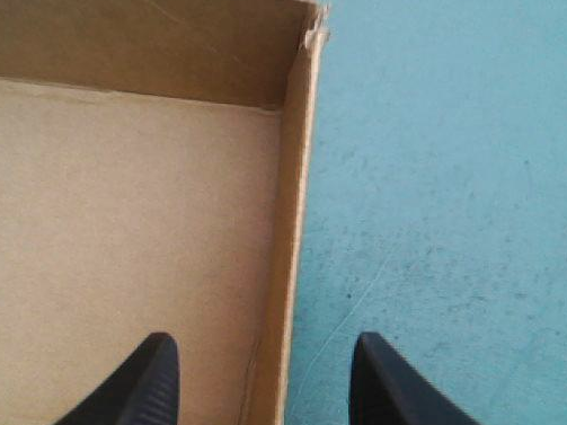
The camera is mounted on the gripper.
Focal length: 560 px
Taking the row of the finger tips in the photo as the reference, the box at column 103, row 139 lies above it.
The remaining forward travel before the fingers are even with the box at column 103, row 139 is 18 cm.
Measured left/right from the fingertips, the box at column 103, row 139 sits 8 cm to the left.
